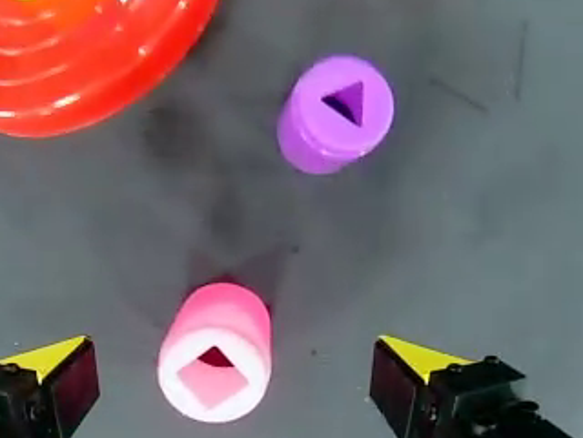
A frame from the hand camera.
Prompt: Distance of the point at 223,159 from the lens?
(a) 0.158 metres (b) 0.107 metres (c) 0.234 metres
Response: a

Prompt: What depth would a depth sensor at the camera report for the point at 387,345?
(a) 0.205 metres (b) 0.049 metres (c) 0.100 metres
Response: c

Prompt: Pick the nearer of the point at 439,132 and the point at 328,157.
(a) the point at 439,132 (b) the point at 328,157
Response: b

